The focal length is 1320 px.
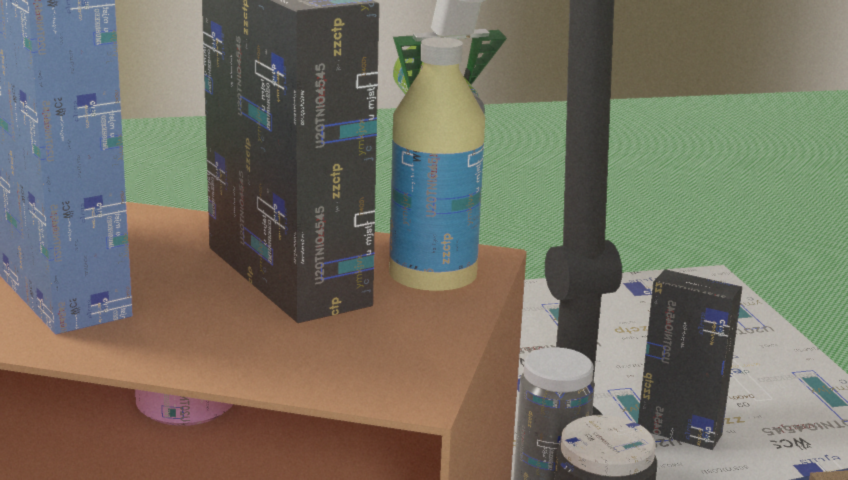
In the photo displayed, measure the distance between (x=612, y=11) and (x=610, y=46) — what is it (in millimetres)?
31

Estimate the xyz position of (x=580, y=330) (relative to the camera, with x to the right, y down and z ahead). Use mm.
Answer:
(150, 87, 1266)

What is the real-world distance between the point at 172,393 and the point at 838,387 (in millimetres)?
882

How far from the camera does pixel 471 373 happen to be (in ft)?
2.86

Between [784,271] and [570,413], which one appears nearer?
[570,413]

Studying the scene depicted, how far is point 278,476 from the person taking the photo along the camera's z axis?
3.289 ft

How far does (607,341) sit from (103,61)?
848 mm

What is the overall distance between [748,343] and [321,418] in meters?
0.67

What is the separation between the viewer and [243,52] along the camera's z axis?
36.58 inches

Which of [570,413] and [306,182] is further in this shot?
[570,413]

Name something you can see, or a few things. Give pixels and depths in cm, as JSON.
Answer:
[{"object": "bottle", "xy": [436, 175], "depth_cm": 95.8}, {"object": "box", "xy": [689, 357], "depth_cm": 131.1}]

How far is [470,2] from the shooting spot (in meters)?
1.45

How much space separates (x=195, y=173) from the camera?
475.4cm

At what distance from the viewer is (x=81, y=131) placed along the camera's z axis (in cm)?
86.5

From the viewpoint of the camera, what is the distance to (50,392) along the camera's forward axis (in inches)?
43.67

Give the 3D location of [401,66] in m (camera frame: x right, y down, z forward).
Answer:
(-0.026, -0.198, 1.513)

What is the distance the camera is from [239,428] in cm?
106.6
